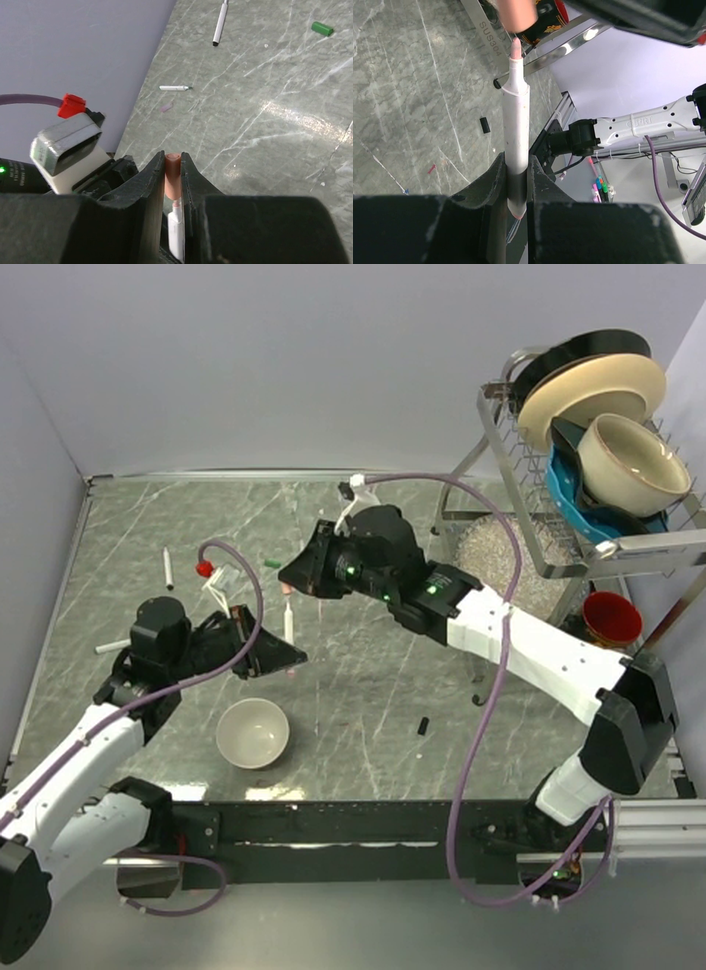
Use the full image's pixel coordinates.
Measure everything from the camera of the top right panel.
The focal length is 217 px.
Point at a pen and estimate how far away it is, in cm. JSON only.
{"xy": [517, 109], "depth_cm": 9.3}
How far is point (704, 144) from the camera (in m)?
0.700
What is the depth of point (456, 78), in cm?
38.7
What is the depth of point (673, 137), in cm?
76.2
